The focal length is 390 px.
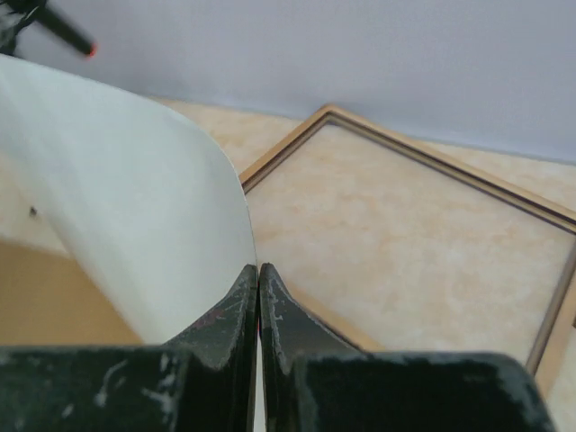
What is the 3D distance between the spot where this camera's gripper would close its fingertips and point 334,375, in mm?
117

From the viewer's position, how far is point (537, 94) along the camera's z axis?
58.2cm

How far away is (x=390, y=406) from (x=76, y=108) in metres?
0.284

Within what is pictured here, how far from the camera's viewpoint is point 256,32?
0.613 m

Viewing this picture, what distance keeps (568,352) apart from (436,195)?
24.5 cm

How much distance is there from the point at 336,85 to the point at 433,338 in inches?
16.54

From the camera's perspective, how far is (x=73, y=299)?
45.5cm

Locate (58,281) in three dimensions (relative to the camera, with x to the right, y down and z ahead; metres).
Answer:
(-0.287, 0.082, 0.470)

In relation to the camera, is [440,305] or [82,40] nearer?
[440,305]

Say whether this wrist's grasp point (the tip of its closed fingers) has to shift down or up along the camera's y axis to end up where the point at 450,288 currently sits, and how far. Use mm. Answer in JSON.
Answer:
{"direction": "down", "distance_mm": 66}

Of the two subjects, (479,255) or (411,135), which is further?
(411,135)

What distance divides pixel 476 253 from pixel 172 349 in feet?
1.775

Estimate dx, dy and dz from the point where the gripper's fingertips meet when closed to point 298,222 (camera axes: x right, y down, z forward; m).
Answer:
(0.024, -0.012, 0.391)

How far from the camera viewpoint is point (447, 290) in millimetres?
475

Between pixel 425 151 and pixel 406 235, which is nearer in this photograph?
pixel 406 235

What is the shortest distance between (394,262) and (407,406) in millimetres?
487

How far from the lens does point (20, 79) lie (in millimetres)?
266

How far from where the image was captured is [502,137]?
2.122 feet

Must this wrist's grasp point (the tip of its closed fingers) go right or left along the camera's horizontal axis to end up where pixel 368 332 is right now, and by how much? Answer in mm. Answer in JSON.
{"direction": "right", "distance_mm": 101}

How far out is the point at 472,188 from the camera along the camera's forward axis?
584mm

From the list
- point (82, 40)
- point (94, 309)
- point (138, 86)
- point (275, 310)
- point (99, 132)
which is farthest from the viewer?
point (138, 86)

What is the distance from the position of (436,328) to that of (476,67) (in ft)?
1.249

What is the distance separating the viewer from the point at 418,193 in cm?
57.7

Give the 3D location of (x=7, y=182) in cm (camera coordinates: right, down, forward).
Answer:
(-43.6, -5.3, 58.1)

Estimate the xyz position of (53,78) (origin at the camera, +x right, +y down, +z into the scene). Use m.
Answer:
(-0.160, -0.094, 0.256)

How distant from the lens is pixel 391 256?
1.658 ft

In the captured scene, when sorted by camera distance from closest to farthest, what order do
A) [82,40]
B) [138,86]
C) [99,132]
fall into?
[99,132] → [82,40] → [138,86]
